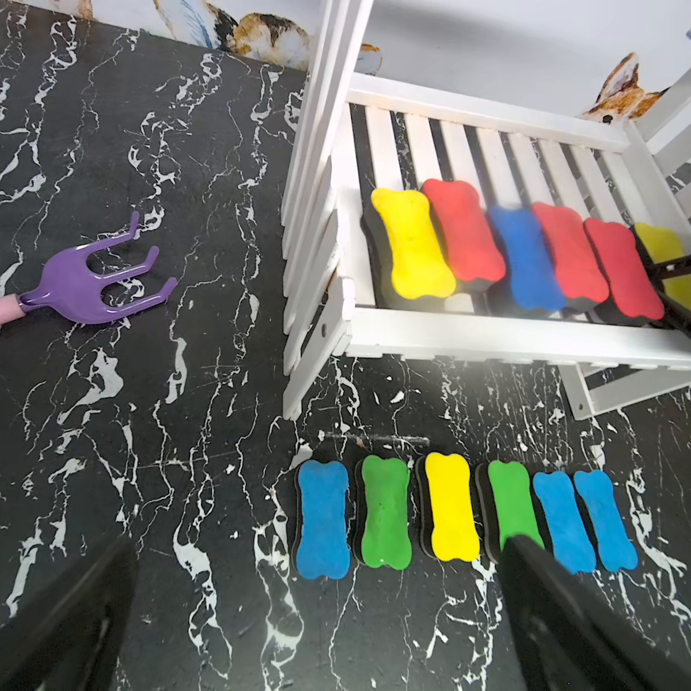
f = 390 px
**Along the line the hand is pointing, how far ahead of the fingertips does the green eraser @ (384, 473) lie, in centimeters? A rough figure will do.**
15 cm

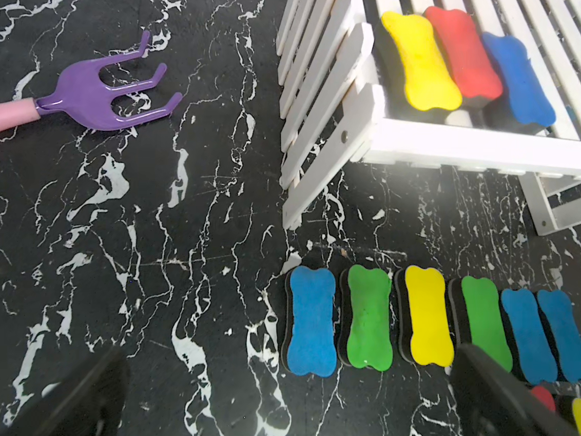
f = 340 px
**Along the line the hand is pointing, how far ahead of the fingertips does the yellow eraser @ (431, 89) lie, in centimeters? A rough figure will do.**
13 cm

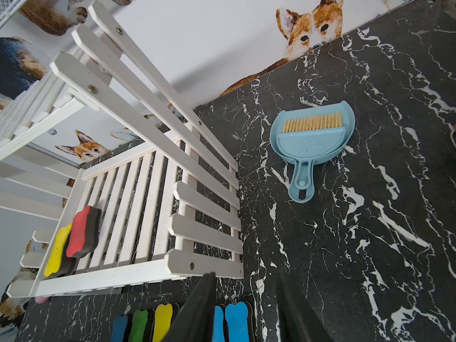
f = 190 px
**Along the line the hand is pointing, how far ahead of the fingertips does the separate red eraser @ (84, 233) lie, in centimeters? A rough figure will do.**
16 cm

